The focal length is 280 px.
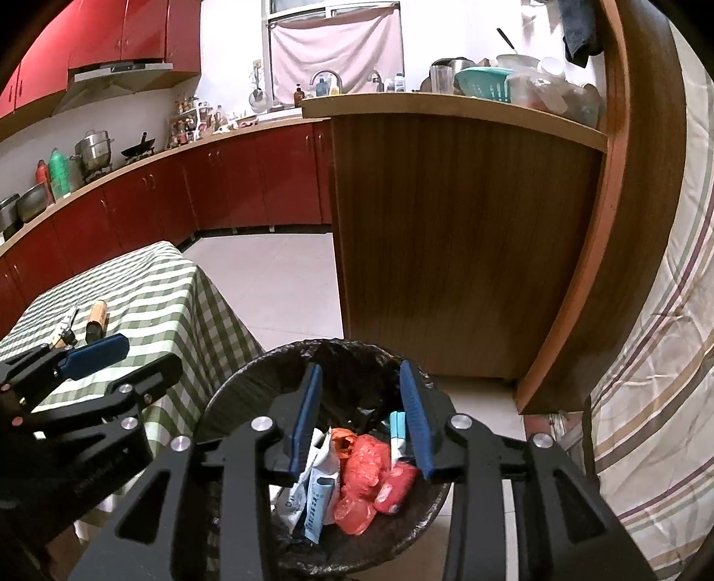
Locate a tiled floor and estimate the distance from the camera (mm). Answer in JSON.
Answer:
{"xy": [275, 286], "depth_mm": 1354}

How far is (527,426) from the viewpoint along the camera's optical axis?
655mm

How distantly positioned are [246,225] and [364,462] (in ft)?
6.288

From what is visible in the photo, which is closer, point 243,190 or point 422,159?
point 422,159

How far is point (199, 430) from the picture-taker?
198 millimetres

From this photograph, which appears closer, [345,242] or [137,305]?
[137,305]

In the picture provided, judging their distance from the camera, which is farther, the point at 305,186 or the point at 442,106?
the point at 305,186

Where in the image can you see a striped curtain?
[665,359]

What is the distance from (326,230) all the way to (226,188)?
2.543ft

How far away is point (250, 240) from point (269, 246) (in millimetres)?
228

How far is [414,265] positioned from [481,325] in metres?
0.241

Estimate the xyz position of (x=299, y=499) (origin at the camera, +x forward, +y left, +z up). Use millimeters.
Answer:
(200, 54, -192)

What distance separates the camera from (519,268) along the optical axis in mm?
527

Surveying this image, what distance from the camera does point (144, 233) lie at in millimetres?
1355

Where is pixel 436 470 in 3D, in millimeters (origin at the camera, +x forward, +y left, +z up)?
(62, -22, -48)

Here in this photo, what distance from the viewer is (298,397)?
0.302 feet

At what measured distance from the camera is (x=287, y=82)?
1.733m

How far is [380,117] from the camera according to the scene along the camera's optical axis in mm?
415

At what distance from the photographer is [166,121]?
1.698 metres
